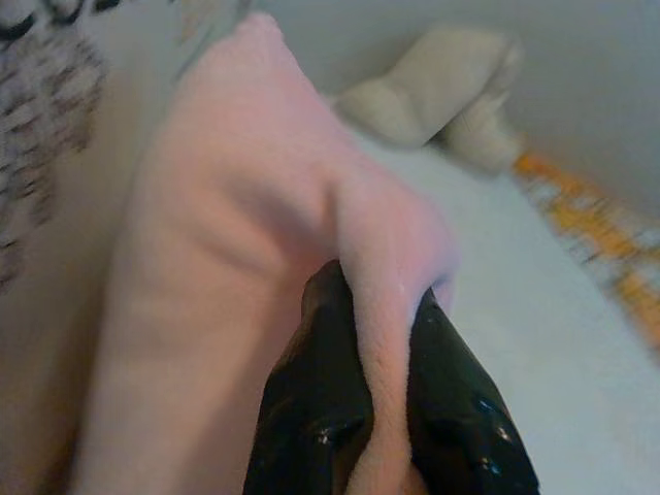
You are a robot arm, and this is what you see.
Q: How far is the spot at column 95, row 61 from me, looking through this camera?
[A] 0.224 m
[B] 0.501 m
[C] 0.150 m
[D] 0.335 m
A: A
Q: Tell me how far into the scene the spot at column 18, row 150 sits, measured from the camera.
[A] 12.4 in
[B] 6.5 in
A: B
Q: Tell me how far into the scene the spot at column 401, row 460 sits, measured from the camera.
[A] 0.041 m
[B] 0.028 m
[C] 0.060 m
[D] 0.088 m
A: C
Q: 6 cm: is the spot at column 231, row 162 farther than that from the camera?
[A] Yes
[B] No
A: A
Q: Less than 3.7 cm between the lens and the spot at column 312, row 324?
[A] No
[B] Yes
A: A
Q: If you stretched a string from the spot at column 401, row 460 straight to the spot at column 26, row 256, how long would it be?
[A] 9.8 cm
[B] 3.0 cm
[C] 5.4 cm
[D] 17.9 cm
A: D
